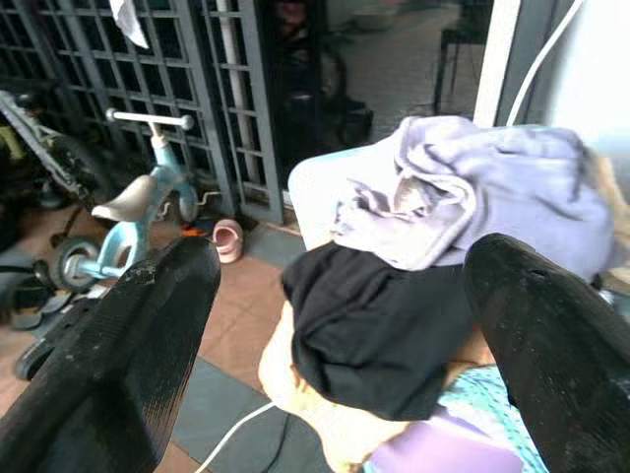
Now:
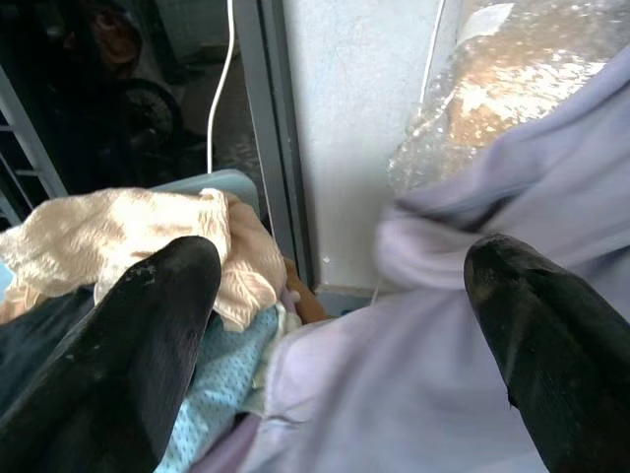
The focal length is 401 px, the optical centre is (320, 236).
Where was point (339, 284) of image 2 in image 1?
hidden
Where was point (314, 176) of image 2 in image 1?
hidden
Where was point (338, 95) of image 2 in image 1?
[597, 76]
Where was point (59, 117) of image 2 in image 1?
[278, 64]
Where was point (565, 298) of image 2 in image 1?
on the gripper
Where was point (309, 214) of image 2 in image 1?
hidden
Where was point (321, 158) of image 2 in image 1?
hidden
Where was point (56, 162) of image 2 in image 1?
[270, 105]
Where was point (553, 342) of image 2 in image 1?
on the gripper
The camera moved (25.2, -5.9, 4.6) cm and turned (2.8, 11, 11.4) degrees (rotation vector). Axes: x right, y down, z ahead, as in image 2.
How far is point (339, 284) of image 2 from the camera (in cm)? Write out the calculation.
Match in image 1: hidden, so can't triangulate
Estimated depth ~ 98.6 cm
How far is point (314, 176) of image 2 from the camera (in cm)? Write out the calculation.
Match in image 1: hidden, so can't triangulate
Estimated depth ~ 85.7 cm
